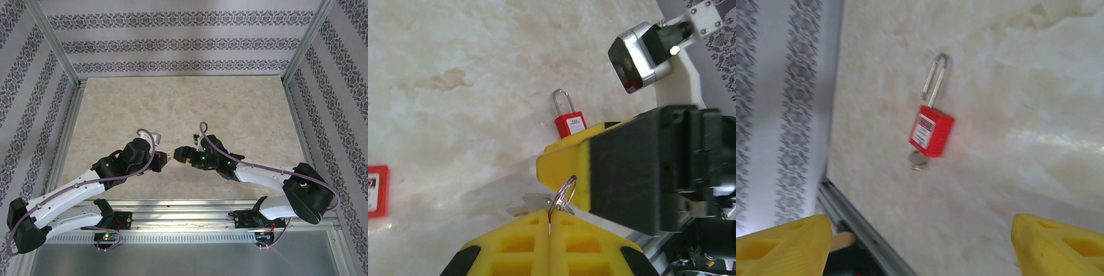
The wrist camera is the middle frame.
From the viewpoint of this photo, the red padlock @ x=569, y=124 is 31.5 centimetres away.
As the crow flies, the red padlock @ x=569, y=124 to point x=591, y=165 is 20.9 centimetres.
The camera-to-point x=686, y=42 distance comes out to 14.3 centimetres.
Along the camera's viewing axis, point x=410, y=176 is 22.4 centimetres out.
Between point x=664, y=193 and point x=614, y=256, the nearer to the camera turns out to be point x=614, y=256.
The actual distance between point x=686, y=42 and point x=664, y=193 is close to 9.9 centimetres.
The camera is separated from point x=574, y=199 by 11.2 centimetres.
